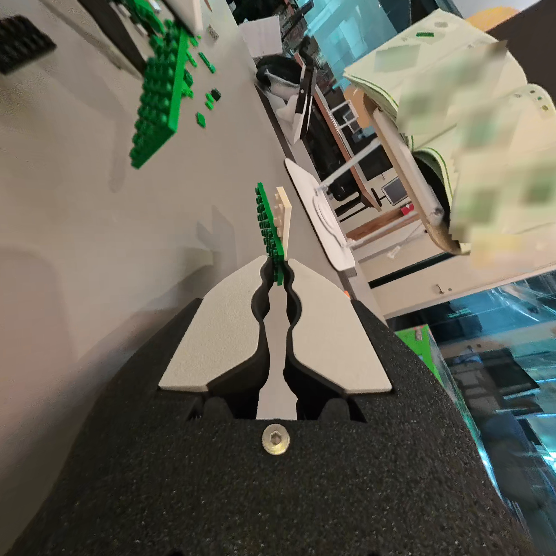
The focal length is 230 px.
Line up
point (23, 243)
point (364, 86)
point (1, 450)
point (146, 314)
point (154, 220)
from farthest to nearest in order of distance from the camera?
point (364, 86)
point (154, 220)
point (146, 314)
point (23, 243)
point (1, 450)

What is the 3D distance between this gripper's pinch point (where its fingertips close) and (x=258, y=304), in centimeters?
5.2

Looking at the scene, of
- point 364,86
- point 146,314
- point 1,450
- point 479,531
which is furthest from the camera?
point 364,86

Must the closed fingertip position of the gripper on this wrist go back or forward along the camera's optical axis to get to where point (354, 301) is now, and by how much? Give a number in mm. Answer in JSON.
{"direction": "back", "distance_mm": 50}

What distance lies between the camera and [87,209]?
0.387 ft

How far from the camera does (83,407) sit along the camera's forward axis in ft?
0.288

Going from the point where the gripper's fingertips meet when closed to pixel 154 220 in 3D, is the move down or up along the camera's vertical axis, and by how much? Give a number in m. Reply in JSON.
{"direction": "up", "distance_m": 0.027}

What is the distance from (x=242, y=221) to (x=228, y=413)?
194mm

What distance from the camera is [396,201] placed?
263.6 cm

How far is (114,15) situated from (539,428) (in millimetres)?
5657

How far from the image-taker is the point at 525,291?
3026 mm

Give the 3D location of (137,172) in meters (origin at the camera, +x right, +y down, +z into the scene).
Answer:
(-0.091, -0.069, 0.152)

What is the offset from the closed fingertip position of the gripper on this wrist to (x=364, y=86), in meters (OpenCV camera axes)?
(0.134, -0.289, 0.220)

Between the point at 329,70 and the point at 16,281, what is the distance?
17.509 ft

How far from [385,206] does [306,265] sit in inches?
139.16

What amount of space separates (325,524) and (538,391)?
5.878m

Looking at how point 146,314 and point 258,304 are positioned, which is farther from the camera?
point 146,314

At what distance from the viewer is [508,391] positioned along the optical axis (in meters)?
3.393

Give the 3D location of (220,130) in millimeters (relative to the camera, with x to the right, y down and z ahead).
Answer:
(-66, -170, 269)

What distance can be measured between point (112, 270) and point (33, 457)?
0.074 meters

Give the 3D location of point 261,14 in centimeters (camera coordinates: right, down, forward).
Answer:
(-19.1, -297.5, 263.5)

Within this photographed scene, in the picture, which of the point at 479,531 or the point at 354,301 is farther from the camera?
the point at 354,301

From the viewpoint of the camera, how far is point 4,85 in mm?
110

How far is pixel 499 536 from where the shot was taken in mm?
40

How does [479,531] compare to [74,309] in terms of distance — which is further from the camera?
[74,309]

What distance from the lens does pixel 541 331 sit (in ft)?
9.489

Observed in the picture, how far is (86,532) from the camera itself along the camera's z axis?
38mm
